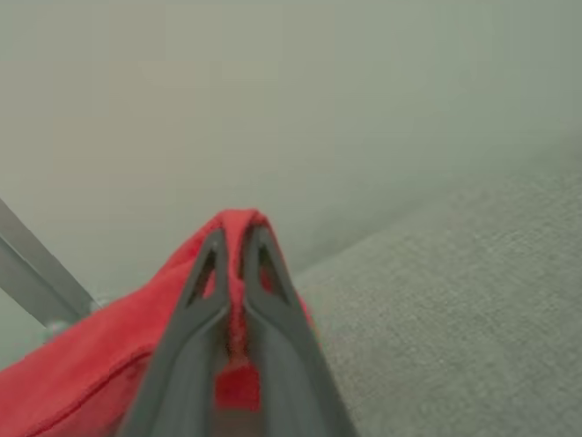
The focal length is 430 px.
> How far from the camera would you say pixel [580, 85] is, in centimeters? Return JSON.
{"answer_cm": 58.5}
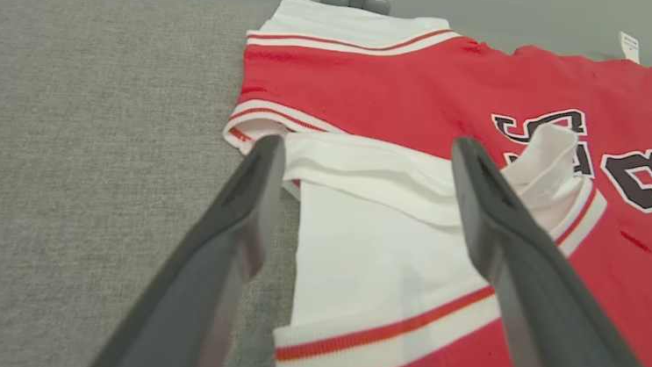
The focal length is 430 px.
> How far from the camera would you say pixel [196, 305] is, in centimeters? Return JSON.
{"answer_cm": 7.1}
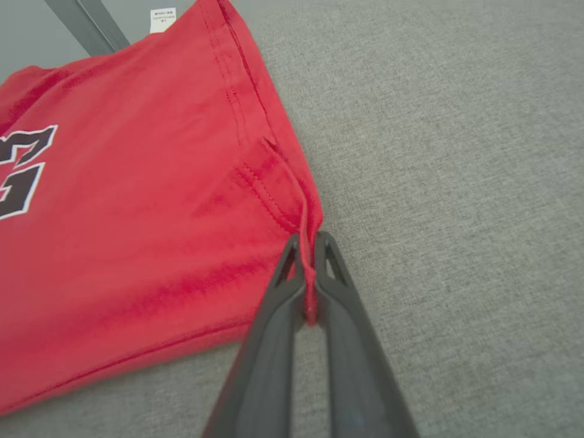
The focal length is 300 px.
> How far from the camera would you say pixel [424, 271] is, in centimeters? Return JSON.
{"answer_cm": 12.5}
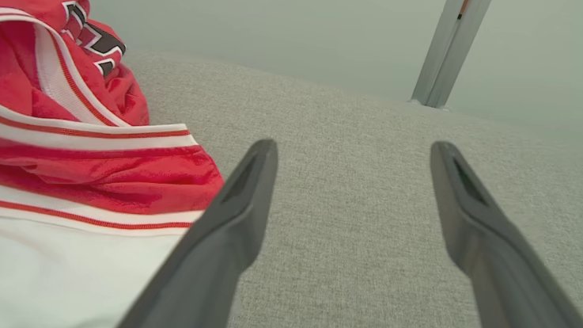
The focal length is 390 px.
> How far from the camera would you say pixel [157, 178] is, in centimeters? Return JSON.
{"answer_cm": 25.1}
